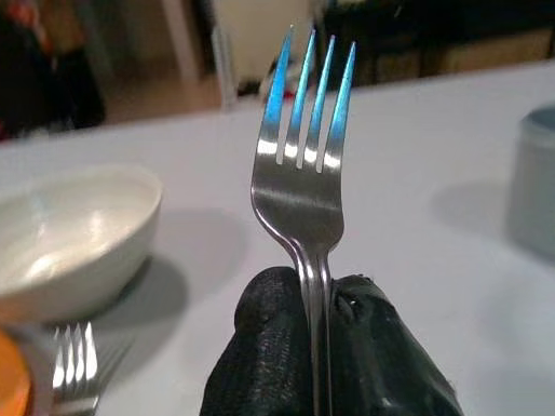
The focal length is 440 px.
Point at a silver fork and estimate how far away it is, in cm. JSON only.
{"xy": [296, 199], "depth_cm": 11.8}
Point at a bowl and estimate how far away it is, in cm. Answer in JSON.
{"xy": [43, 253], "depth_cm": 32.2}
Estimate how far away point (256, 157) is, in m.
0.124
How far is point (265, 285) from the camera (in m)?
0.088
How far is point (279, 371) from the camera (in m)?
0.065
